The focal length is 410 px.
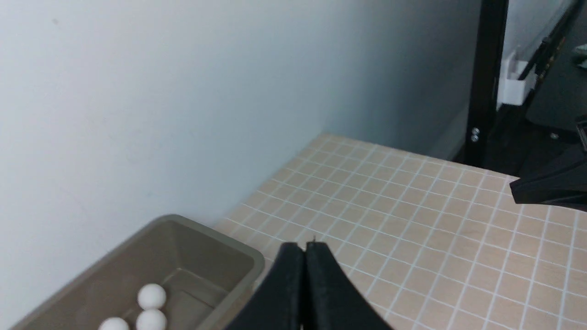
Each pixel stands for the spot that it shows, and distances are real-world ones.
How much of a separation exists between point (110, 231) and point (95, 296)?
0.09m

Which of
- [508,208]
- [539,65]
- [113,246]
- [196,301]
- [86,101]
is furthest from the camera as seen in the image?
[539,65]

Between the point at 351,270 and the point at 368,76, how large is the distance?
63.7 centimetres

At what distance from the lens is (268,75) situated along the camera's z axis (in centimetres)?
79.5

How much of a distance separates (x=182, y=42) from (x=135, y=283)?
0.37 metres

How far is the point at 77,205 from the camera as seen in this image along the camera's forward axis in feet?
1.78

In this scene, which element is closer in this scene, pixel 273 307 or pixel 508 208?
pixel 273 307

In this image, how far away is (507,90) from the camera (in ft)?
3.12

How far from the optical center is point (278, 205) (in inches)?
33.01

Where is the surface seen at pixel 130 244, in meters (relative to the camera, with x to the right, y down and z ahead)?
(-0.242, 0.109, 0.612)

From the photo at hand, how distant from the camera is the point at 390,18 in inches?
45.66

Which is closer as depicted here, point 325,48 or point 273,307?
point 273,307

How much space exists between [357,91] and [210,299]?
2.226ft

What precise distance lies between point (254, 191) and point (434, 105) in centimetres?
107.7

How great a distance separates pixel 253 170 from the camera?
2.706 feet

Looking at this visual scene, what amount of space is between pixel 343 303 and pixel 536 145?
1.15 m

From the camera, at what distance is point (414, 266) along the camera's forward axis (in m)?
0.65

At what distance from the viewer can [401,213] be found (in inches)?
30.22

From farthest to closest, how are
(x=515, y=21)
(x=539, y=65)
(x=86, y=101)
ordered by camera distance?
(x=539, y=65)
(x=515, y=21)
(x=86, y=101)

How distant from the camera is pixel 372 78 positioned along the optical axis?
3.795 ft

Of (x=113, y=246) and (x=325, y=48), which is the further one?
(x=325, y=48)

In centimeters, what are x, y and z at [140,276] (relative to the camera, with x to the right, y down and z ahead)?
(-23.4, 16.1, 63.0)

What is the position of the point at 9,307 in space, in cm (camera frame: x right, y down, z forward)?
(-34.7, 16.6, 50.2)
